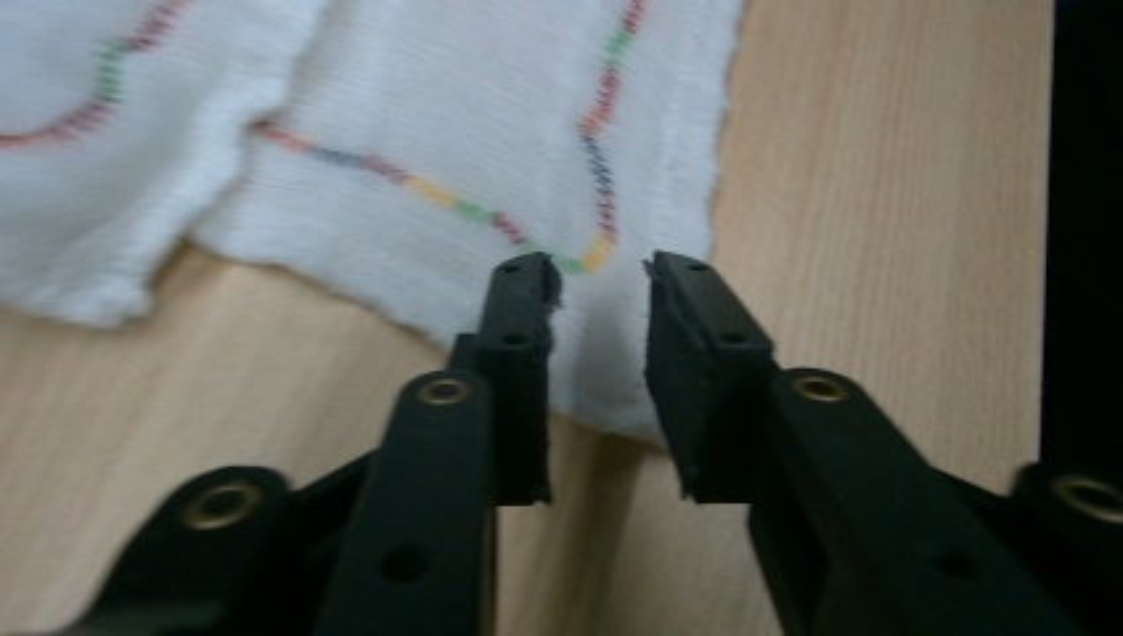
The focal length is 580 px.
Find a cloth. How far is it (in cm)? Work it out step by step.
Pixel: (493, 131)
Edges: (279, 111), (709, 225)
Size in the image = sqrt((709 - 279)^2 + (225 - 111)^2) = 445 px
Physical size: about 9.7 cm
Distance = focal length * physical size / size in the image = 580 * 9.7 / 445 = 12.6 cm
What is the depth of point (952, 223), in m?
0.14
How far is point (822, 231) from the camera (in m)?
0.13
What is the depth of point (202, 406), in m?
0.11
